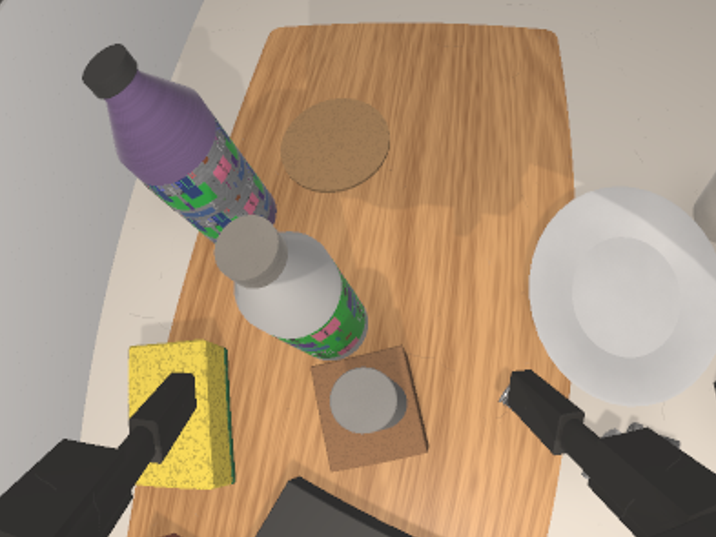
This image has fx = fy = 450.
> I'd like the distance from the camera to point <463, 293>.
0.329 m
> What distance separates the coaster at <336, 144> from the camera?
0.386 m
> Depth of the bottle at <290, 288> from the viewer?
0.207 m
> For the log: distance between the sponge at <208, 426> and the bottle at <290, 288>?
0.150 m
